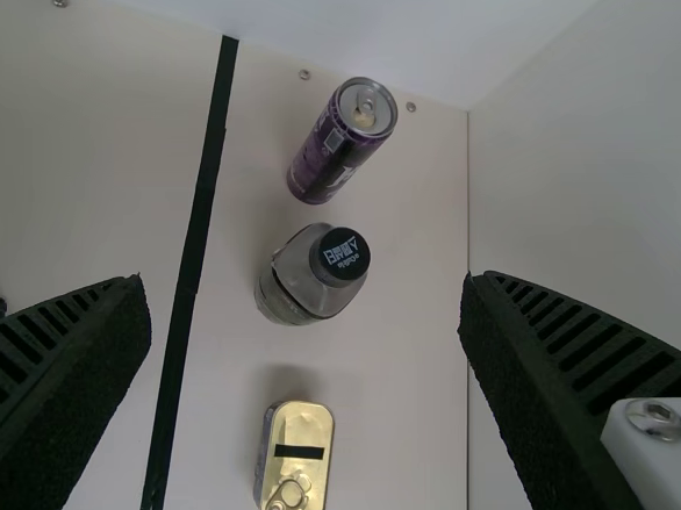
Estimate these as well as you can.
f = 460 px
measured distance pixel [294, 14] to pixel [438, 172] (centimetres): 24.3
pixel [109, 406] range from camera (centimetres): 9.3
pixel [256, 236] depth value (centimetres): 46.3
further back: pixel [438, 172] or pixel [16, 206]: pixel [438, 172]
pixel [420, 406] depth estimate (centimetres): 48.1
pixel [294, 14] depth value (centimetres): 47.7
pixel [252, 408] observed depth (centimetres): 42.1
